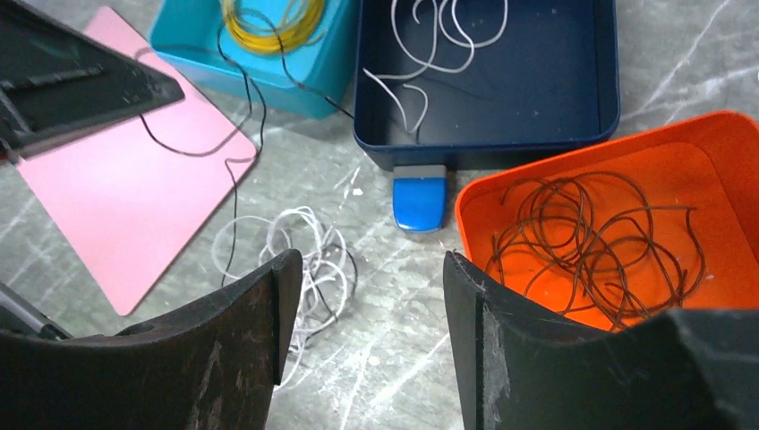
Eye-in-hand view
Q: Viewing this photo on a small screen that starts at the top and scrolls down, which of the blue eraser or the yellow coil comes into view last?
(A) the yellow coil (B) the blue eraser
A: B
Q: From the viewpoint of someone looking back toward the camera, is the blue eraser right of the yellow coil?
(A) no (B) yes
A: A
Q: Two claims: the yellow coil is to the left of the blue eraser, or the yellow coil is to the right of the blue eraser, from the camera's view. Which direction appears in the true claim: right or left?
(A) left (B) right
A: A
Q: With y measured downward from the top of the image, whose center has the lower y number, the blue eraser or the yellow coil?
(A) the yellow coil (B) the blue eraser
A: A
